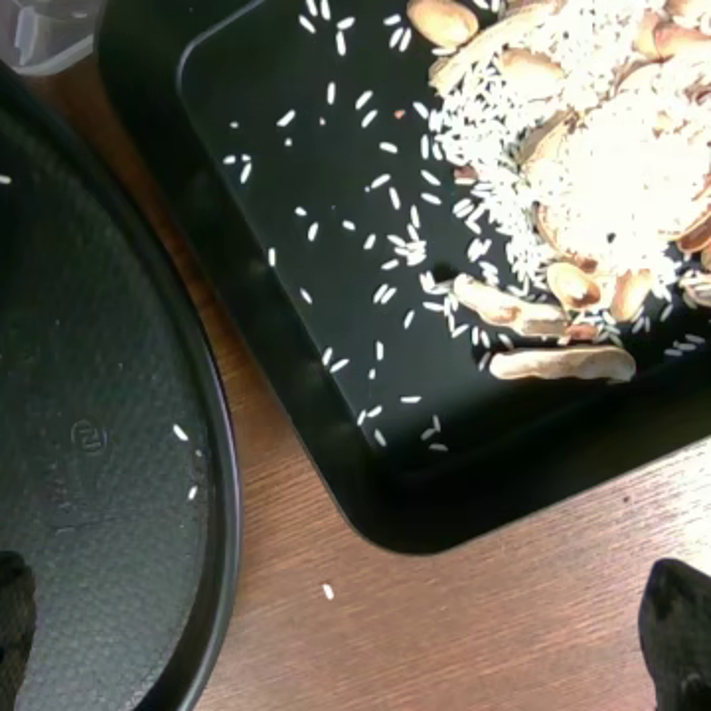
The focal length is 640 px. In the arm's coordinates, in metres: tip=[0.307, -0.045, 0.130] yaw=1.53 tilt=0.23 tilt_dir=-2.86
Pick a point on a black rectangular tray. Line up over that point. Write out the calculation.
Black rectangular tray: at (210, 66)
Spot straight below the gripper: (364, 375)
Offset right in the picture ~ -0.051 m
Offset up in the picture ~ 0.102 m
Picture right, in the arm's axes = (cos(yaw), sin(yaw)) = (cos(1.53), sin(1.53)) = (0.041, 0.999)
Picture up, in the arm's axes = (-sin(yaw), cos(yaw)) = (-0.999, 0.041)
Move = offset right * picture right + offset up * picture up = -0.051 * (0.041, 0.999) + 0.102 * (-0.999, 0.041) = (-0.104, -0.047) m
New position = tip + move = (0.307, -0.045) + (-0.104, -0.047) = (0.203, -0.092) m
Distance to move = sqrt((-0.104)**2 + (-0.047)**2) = 0.114 m
Lined up to begin with (within 0.02 m)? 0.114 >= 0.02, so no
